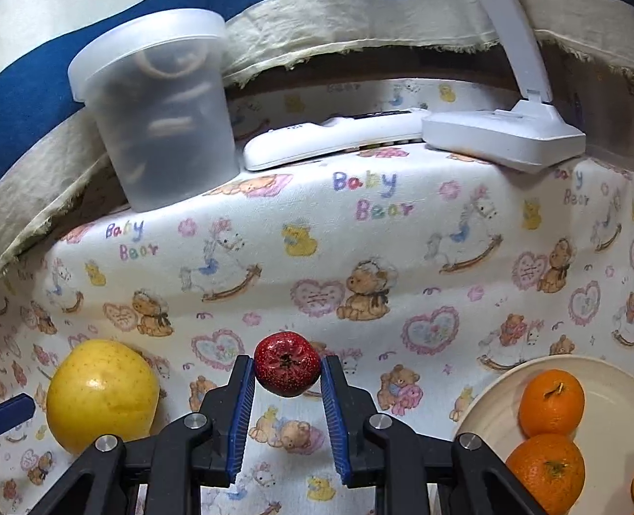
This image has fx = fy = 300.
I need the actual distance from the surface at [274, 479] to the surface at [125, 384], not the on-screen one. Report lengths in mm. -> approx. 104 mm
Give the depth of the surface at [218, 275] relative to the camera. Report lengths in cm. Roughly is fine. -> approx. 15 cm
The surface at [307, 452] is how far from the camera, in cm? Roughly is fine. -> approx. 15 cm
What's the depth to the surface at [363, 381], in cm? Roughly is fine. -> approx. 18 cm
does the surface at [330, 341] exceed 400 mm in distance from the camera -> no
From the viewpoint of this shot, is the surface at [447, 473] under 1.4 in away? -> no
